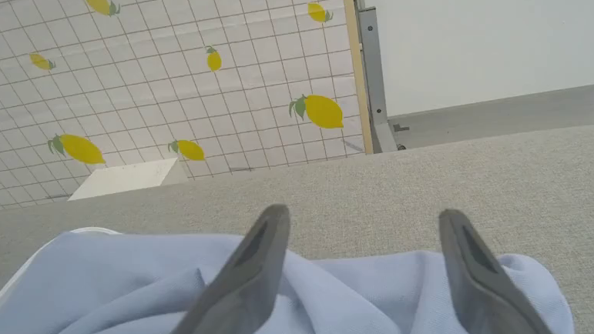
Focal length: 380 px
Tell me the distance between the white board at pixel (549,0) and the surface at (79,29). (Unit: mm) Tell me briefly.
I'd say 1054 millimetres.
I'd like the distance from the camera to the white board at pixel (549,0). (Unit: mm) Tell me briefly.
I'd say 857 millimetres.
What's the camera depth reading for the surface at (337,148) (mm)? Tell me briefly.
About 915 millimetres.
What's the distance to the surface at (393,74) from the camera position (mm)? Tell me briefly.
The depth is 996 millimetres.
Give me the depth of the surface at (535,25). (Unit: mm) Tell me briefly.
Approximately 890 millimetres.
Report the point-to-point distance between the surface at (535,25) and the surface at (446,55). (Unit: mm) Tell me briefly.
Around 230 millimetres.
